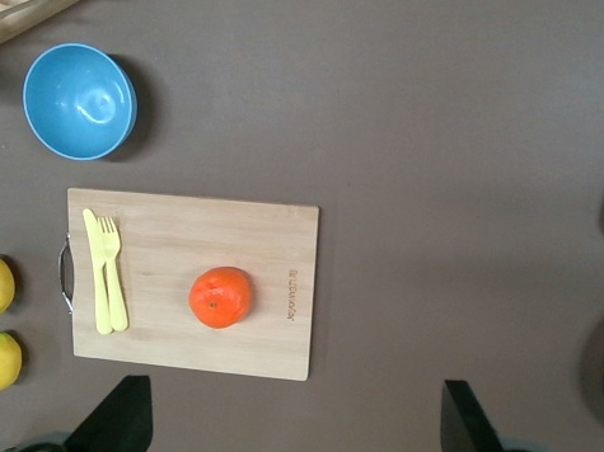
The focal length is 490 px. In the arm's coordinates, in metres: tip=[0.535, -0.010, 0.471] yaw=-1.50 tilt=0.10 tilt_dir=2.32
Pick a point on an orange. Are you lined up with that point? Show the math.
Orange: pixel (220, 297)
Going straight down, the gripper lands at: (347, 215)
Offset right in the image: about -0.152 m
Offset up in the image: about -0.090 m
Image right, in the arm's axes = (cos(yaw), sin(yaw)) = (cos(-1.50), sin(-1.50)) = (0.071, -0.997)
Image up, in the arm's axes = (-sin(yaw), cos(yaw)) = (0.997, 0.071)
Move = offset right * image right + offset up * image up = -0.152 * (0.071, -0.997) + (-0.090) * (0.997, 0.071) = (-0.101, 0.145) m
Goal = tip + move = (0.535, -0.010) + (-0.101, 0.145) = (0.434, 0.135) m
Length of the move = sqrt((-0.101)^2 + 0.145^2) = 0.177 m
Lined up (within 0.02 m)? 0.177 >= 0.02, so no
